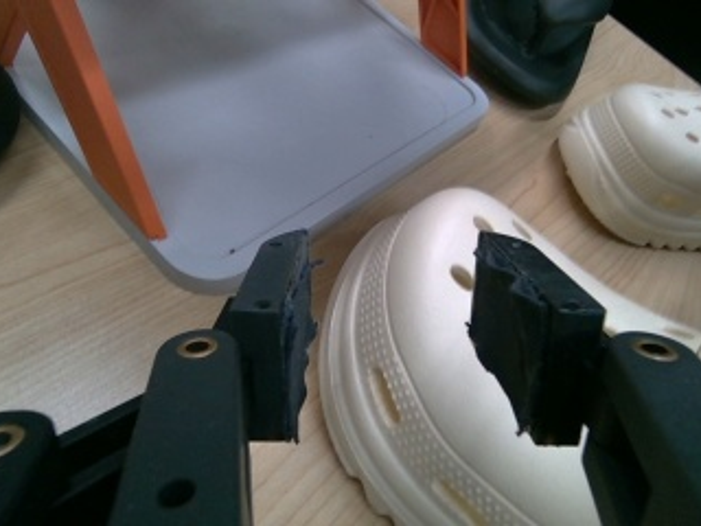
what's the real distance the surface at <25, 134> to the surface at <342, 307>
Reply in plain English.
I get 16 cm.
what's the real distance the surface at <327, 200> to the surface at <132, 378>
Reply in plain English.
I get 11 cm.
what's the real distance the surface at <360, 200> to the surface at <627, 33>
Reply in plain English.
I get 44 cm.
